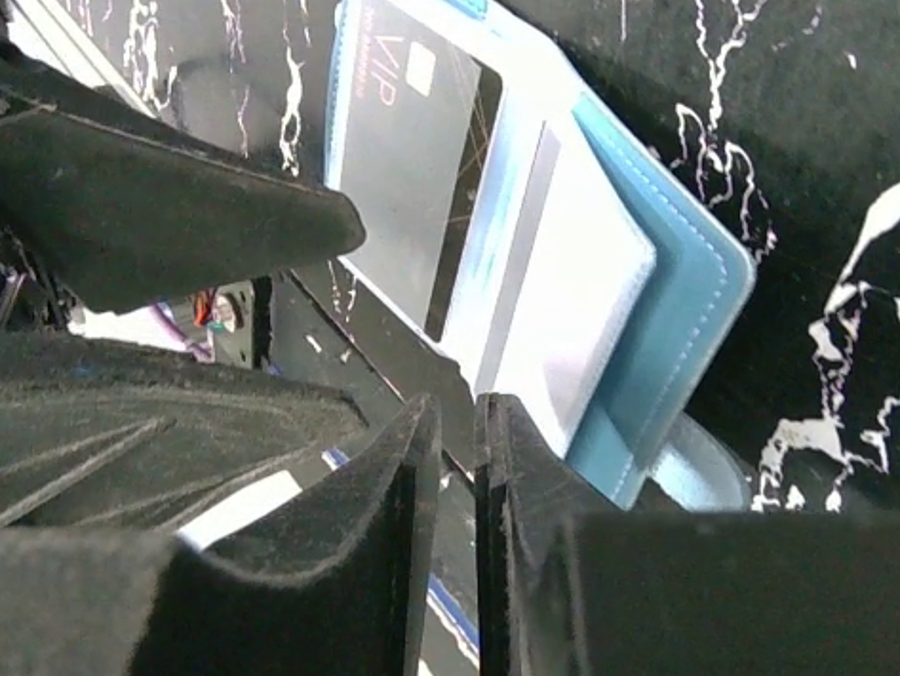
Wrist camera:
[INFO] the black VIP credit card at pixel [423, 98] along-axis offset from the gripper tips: 8.4 centimeters.
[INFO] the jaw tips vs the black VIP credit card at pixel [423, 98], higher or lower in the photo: Lower.
